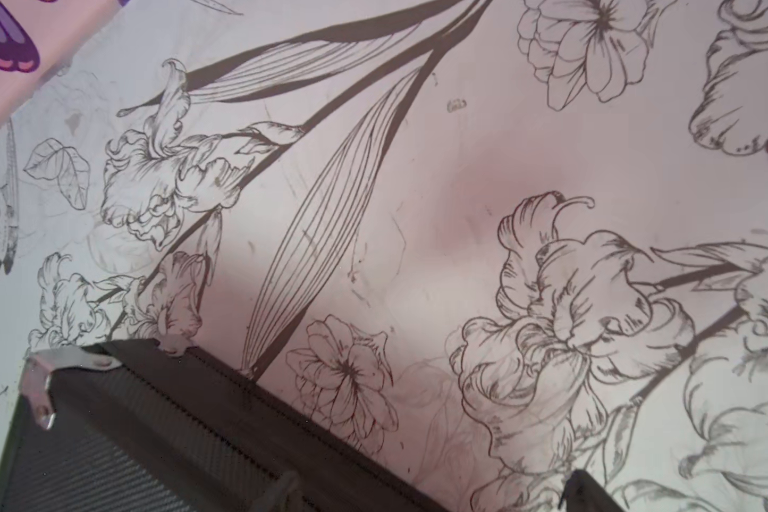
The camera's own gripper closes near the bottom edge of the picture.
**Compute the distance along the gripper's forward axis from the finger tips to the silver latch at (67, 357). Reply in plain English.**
Along the gripper's pointing direction, the silver latch at (67, 357) lies ahead of the fingertips by 5.5 cm.

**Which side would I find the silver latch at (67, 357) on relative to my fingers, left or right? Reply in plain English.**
For alignment with the silver latch at (67, 357), the direction of travel is left.

